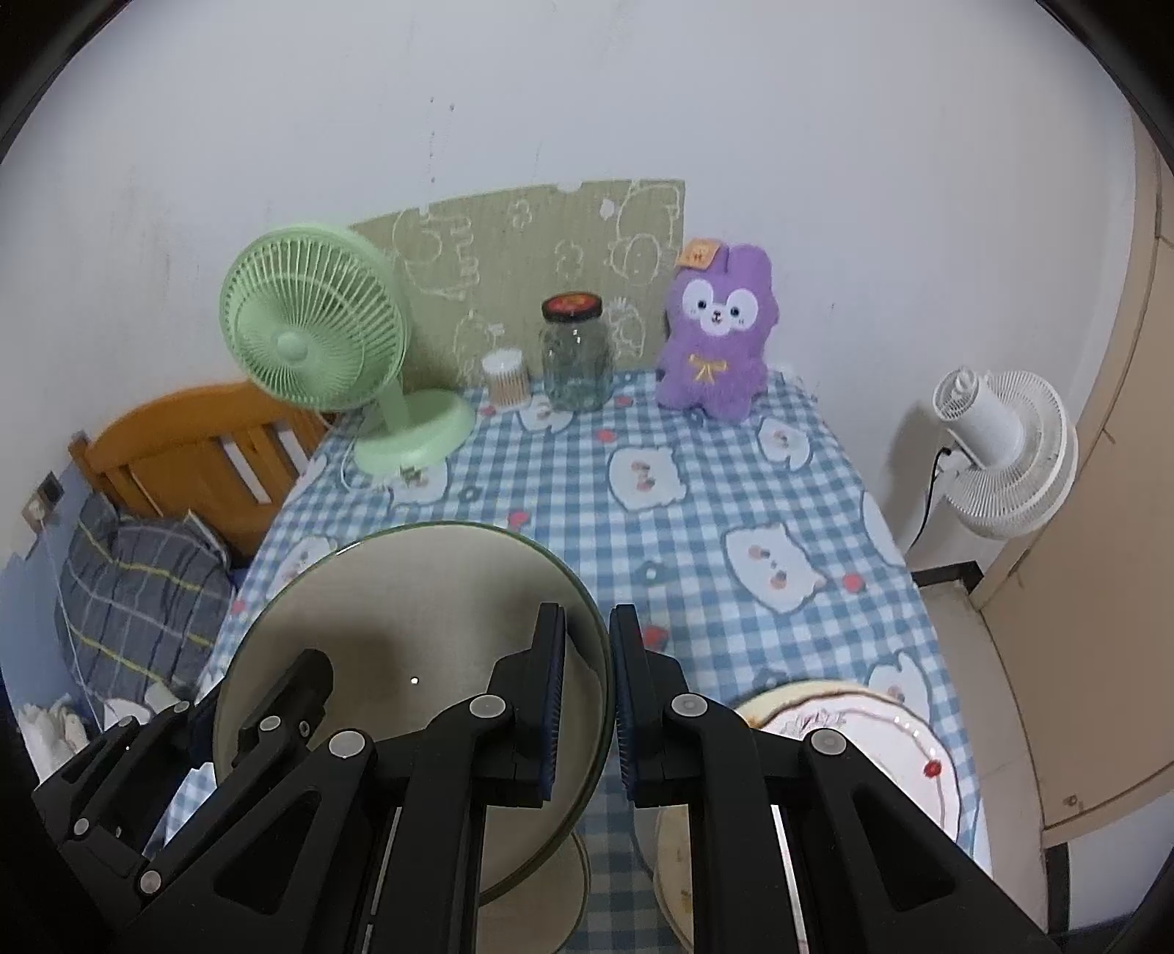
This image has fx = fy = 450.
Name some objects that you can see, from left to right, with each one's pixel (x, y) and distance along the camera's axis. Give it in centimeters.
green fan: [316, 316]; 31.9 cm
cotton swab container: [505, 374]; 53.9 cm
glass jar: [577, 368]; 51.2 cm
purple plush toy: [722, 315]; 46.5 cm
white plate: [899, 742]; 21.0 cm

